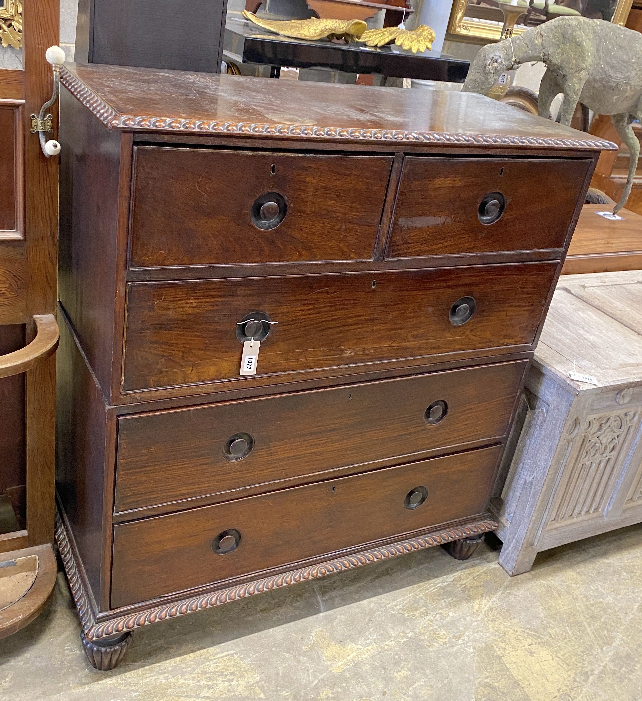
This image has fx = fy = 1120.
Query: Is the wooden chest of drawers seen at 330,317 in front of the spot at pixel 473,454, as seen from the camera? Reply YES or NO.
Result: YES
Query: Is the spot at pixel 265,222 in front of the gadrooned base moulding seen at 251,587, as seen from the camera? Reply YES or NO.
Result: YES
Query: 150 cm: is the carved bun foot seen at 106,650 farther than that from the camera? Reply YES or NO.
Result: YES
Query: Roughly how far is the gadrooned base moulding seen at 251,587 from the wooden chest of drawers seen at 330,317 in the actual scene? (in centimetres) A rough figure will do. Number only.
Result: 71
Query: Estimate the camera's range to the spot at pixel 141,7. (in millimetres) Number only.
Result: 2453
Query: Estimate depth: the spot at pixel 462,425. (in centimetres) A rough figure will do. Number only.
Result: 283
